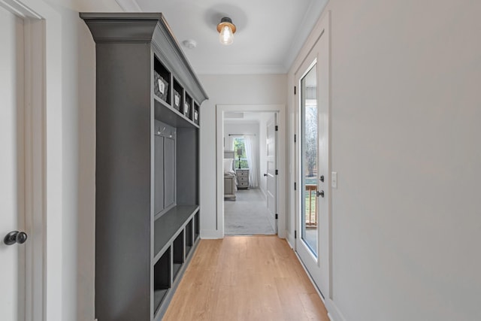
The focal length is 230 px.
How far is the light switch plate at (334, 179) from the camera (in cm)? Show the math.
Edge pixels: (334, 171), (334, 188)
Real size ≈ 12.8 cm
Size in pixels = 188 − 171 = 17 px
Distance = focal length × real size ÷ size in pixels = 230 × 12.8 ÷ 17 = 173.2 cm
